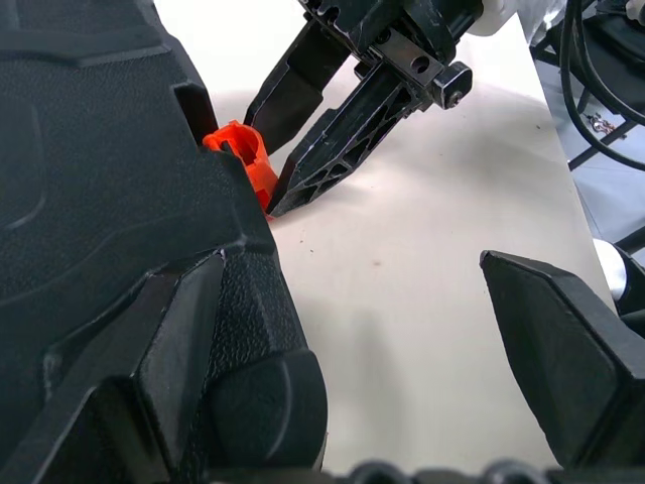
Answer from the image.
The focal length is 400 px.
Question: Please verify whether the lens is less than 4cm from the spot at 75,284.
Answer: no

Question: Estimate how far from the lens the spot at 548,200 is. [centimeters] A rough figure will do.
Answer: 20cm

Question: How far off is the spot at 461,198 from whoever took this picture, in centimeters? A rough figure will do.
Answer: 19cm

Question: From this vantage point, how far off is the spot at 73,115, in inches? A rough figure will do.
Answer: 4in

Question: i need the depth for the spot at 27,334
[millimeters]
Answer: 79mm

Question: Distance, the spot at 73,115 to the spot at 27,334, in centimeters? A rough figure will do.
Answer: 7cm

